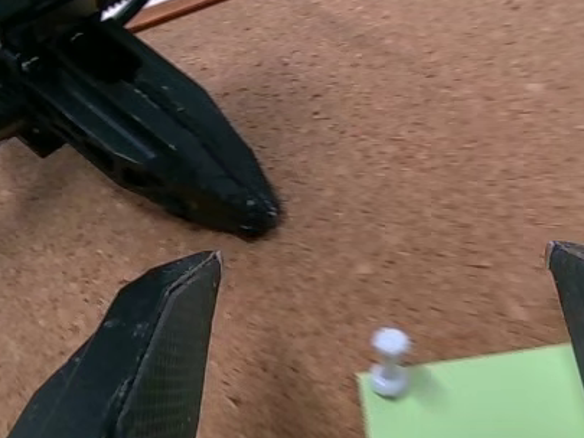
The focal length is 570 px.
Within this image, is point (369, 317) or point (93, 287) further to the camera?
point (93, 287)

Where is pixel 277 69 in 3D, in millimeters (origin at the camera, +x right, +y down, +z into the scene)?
(-5, -55, 209)

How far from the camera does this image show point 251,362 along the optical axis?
124 mm

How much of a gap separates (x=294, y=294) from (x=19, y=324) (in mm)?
69

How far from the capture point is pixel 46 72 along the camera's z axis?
150mm

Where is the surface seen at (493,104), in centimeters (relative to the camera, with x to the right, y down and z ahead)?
(6.2, -3.5, 17.1)

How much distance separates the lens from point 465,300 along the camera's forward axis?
0.408ft

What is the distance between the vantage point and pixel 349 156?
166mm

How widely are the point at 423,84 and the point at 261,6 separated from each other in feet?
0.33

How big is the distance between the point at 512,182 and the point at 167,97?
0.303ft

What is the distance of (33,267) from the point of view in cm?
15.9

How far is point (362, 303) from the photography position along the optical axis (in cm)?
12.9

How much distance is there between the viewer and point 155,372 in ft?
0.23

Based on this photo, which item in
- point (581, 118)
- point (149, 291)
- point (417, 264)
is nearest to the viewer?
point (149, 291)

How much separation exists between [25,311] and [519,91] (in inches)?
6.05

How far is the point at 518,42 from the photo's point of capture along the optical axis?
0.630 ft

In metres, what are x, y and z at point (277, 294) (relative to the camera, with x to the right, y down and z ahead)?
(-0.003, 0.018, 0.136)

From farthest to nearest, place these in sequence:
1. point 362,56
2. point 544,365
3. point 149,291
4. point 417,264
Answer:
point 362,56
point 417,264
point 544,365
point 149,291

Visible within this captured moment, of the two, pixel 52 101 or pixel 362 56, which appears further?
pixel 362 56

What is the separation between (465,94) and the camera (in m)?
0.18

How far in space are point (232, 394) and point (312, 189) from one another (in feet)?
0.20

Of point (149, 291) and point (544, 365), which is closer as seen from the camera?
point (149, 291)

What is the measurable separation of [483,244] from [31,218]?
12.9 centimetres
